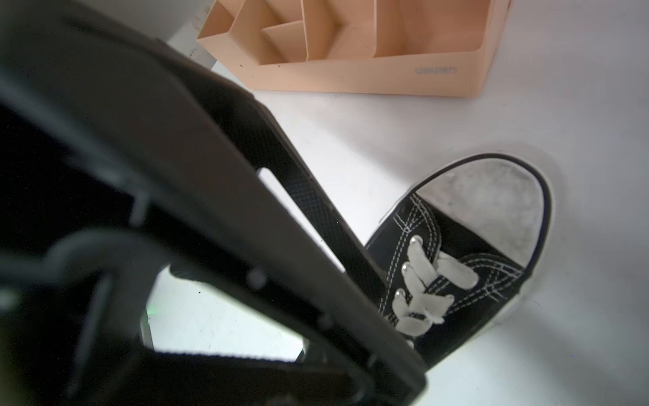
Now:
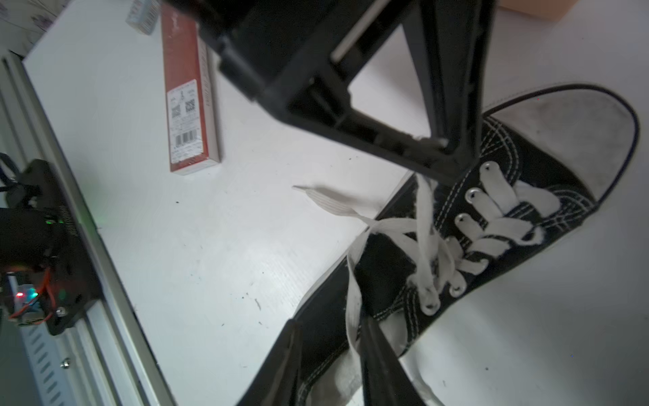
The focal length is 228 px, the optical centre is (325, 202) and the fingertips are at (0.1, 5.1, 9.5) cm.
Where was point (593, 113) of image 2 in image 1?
[494, 180]
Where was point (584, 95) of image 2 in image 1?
[485, 164]
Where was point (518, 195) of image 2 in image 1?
[436, 268]
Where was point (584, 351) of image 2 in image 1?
out of view
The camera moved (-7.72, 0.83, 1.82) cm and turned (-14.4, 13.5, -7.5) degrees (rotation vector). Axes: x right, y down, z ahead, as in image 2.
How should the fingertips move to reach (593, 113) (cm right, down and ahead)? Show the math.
Match in image 1: (494, 180)
Lens distortion: small
Corrected for the turn = (494, 180) rotated by (14.4, -13.5, 7.5) degrees = (432, 144)
Disparity in x = 432 − 593 = -161 px
Pixels from centre = 432 − 325 = 107 px
Depth = (focal length × move right − pixels from centre × move ahead) ÷ disparity = (228 × (-7.72) − 107 × 1.82) ÷ (-161) = (-1760.16 − 194.74) ÷ (-161) = -1954.9 ÷ (-161) = 12.1 cm
Right of the camera ≈ 14.3 cm
Down from the camera ≈ -4.4 cm
From the fingertips = (right, down, depth) − fingertips = (14.3, -4.4, 12.1) − (0.1, 5.1, 9.5) = (14.2, -9.5, 2.6) cm
Between the fingers? no
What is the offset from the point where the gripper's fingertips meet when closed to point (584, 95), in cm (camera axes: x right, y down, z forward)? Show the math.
Match in image 1: (485, 164)
Lens distortion: small
Corrected for the turn = (485, 164) rotated by (14.4, -13.5, 7.5) degrees = (429, 127)
Disparity in x = 429 − 584 = -155 px
Pixels from centre = 429 − 325 = 104 px
Depth = (focal length × move right − pixels from centre × move ahead) ÷ disparity = (228 × (-7.72) − 104 × 1.82) ÷ (-155) = (-1760.16 − 189.28) ÷ (-155) = -1949.44 ÷ (-155) = 12.6 cm
Right of the camera ≈ 14.4 cm
Down from the camera ≈ -5.5 cm
From the fingertips = (right, down, depth) − fingertips = (14.4, -5.5, 12.6) − (0.1, 5.1, 9.5) = (14.3, -10.6, 3.1) cm
Between the fingers? no
